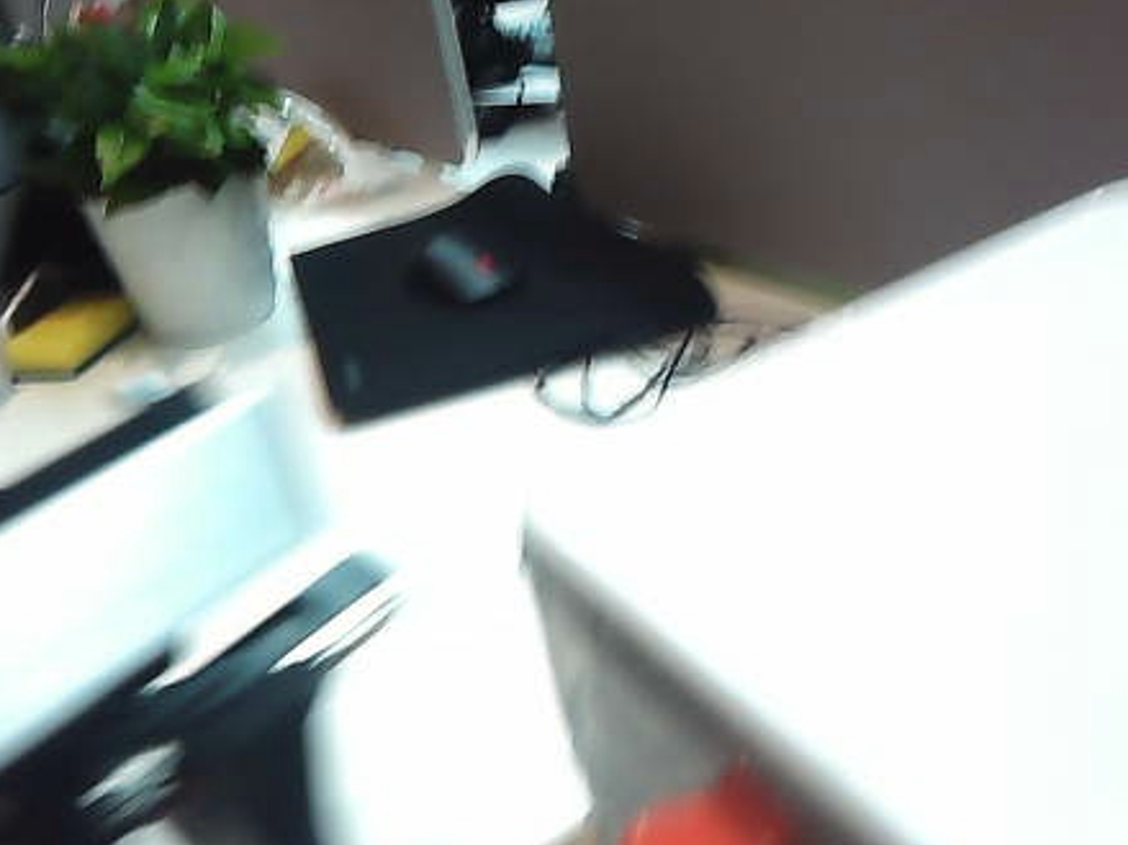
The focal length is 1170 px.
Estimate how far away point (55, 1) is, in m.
2.409
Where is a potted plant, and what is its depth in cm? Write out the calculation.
Pixel: (132, 104)
Endpoints: (82, 207), (256, 75)
Span in the image = sqrt((256 - 82)^2 + (207 - 75)^2) = 218 px
Actual span ≈ 17.5 cm
Distance from the camera = focal length * actual span / span in the image = 1170 * 17.5 / 218 = 93.9 cm
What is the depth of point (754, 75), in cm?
77.3
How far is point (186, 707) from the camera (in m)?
0.205
